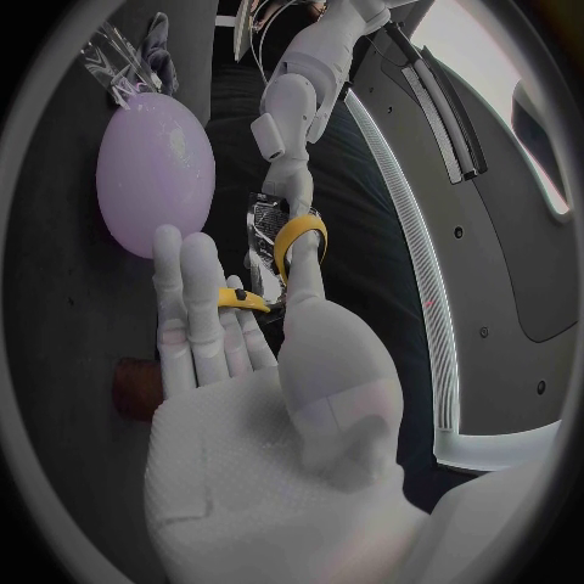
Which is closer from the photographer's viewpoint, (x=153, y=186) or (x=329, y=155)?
(x=153, y=186)

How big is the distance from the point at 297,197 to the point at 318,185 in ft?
3.121

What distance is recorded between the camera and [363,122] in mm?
1548

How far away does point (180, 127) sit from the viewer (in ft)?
0.369

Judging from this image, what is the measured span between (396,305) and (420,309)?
0.360 meters

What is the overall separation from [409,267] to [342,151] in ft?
3.376

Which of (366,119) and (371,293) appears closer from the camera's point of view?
(371,293)

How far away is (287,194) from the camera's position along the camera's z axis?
223mm

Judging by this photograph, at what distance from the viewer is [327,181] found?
3.488 ft

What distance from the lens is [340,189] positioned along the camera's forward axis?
109.0cm

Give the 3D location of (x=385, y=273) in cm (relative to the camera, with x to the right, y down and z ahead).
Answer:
(70.7, -10.5, 105.8)

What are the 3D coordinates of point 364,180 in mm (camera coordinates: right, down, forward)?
(694, -795, 1251)

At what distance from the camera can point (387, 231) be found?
118.7cm

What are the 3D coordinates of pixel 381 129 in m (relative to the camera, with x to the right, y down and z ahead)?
(1.076, -1.479, 1.338)

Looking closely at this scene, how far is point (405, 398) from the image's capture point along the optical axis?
879 millimetres

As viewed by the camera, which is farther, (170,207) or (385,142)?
(385,142)

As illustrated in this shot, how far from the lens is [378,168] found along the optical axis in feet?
4.714

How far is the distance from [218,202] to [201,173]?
705mm

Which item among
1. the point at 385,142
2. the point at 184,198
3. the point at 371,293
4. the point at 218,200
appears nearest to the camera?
the point at 184,198

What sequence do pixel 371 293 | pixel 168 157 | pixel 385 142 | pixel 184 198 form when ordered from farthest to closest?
1. pixel 385 142
2. pixel 371 293
3. pixel 184 198
4. pixel 168 157

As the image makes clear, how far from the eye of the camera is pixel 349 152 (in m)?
1.300

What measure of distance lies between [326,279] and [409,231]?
1.048 m

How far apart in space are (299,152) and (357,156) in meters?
1.596
